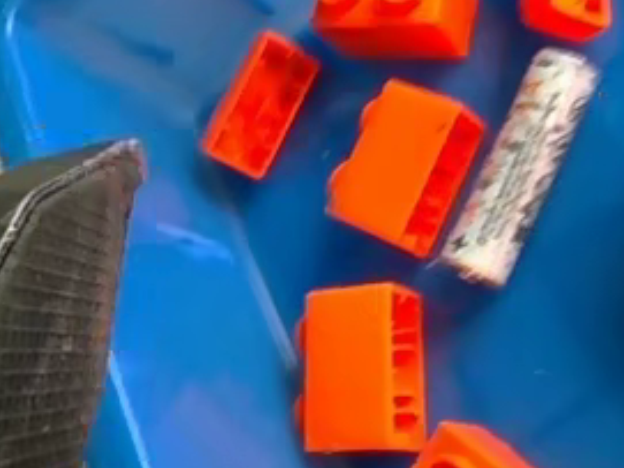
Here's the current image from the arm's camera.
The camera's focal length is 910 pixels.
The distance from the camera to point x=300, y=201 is 8.3 inches.
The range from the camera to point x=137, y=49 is 8.1 inches.
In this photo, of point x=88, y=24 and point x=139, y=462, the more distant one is point x=88, y=24.
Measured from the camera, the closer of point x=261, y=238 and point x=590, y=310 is point x=590, y=310.
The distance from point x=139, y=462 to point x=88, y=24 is 3.9 inches.
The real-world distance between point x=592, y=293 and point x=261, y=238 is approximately 3.0 inches.
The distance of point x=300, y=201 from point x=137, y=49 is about 2.0 inches.
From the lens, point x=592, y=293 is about 6.9 inches away.
